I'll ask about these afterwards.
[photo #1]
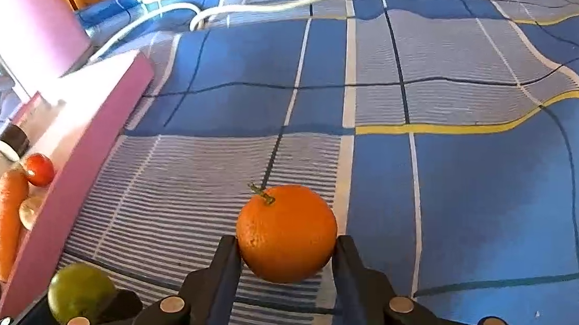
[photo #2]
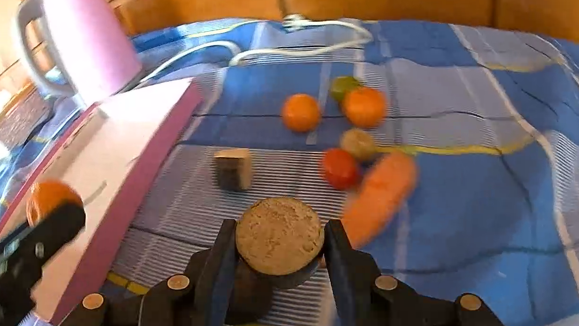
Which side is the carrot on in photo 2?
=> right
